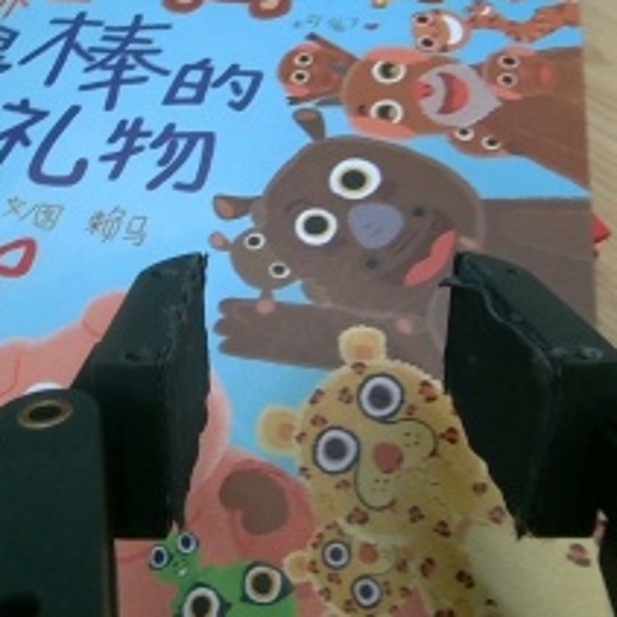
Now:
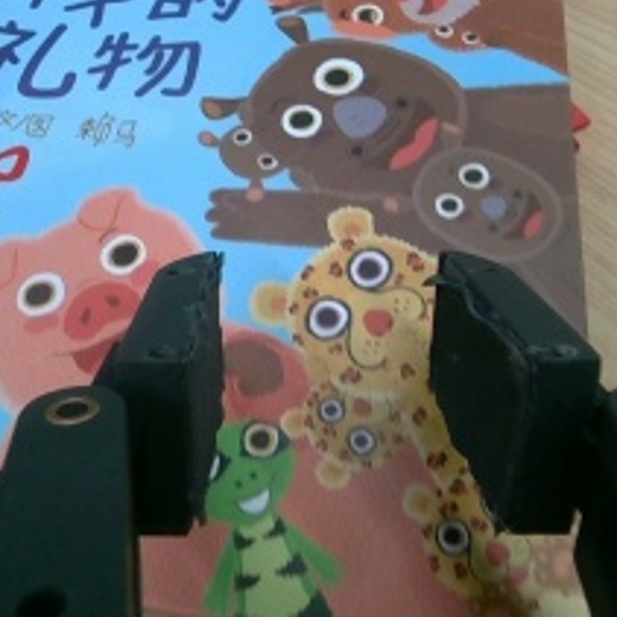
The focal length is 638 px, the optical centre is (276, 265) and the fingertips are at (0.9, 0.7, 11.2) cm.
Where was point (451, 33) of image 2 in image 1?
[471, 136]
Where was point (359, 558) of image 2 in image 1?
out of view
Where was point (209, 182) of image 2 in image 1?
[218, 290]
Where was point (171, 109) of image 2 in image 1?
[182, 206]
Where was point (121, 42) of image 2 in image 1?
[135, 128]
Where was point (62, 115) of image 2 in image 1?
[72, 206]
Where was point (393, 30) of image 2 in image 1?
[412, 130]
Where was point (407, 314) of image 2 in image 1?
[418, 449]
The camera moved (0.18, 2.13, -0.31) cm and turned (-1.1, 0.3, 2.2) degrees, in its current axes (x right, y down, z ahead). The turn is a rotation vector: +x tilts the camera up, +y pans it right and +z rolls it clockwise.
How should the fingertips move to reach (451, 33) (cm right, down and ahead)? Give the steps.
Same point in image 1: (471, 136)
Lens distortion: small
Without the rotation = (471, 136) rotated by (1.1, -0.3, -2.2) degrees = (463, 116)
Shift in y = 116 - 33 = 83 px
Pixels from centre = 116 - 265 = -149 px
Depth = (focal length * move down - pixels from centre * move ahead) / shift = (638 * 2.13 - (-149) * (-0.31)) / 83 = (1358.94 - 46.19) / 83 = 1312.75 / 83 = 15.8 cm
Right of the camera = (x - centre x) * depth / focal length = (451 - 276) * 15.8 / 638 = 4.3 cm
Down from the camera = (y - centre y) * depth / focal length = (33 - 265) * 15.8 / 638 = -5.7 cm
From the fingertips = (right, down, depth) - fingertips = (4.3, -5.7, 15.8) - (0.9, 0.7, 11.2) = (3.4, -6.4, 4.6) cm
Between the fingers? no
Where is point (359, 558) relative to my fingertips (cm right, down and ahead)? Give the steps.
Same point in image 1: out of view, so can't triangulate
Estimated depth ~ 10.0 cm
Right of the camera = (x - centre x) * depth / focal length = (359 - 276) * 10.0 / 638 = 1.3 cm
Down from the camera = (y - centre y) * depth / focal length = (558 - 265) * 10.0 / 638 = 4.6 cm
From the fingertips = (right, down, depth) - fingertips = (1.3, 4.6, 10.0) - (0.9, 0.7, 11.2) = (0.4, 3.9, -1.2) cm
Between the fingers? no
